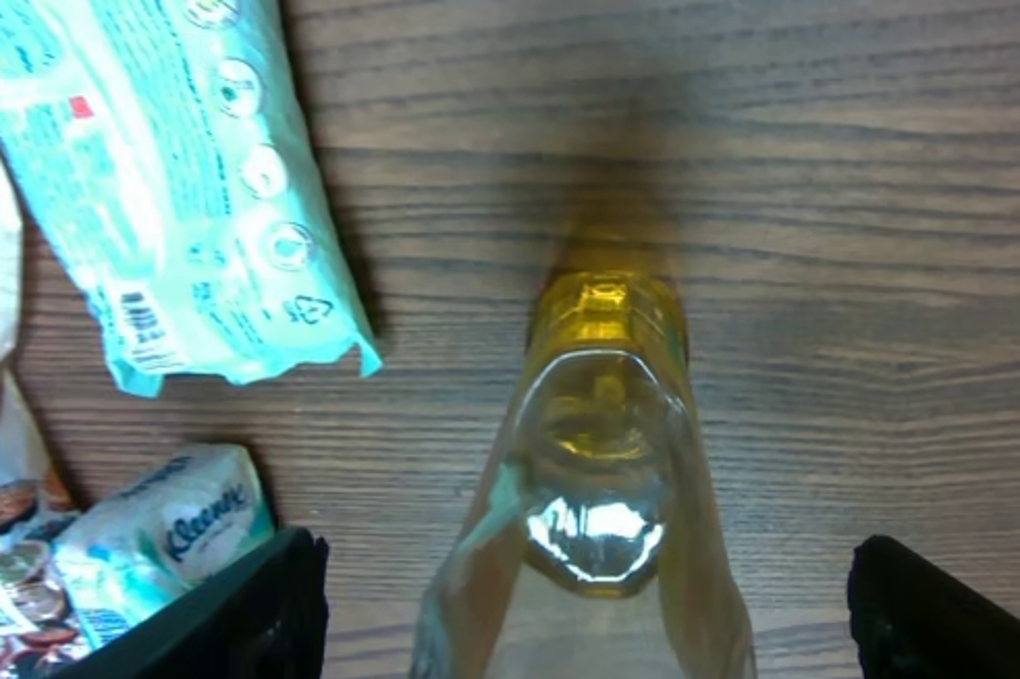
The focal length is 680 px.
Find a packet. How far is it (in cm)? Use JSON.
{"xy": [123, 57], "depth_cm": 15.4}
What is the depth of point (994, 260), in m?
0.187
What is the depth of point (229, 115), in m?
0.155
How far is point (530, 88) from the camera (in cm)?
17.6
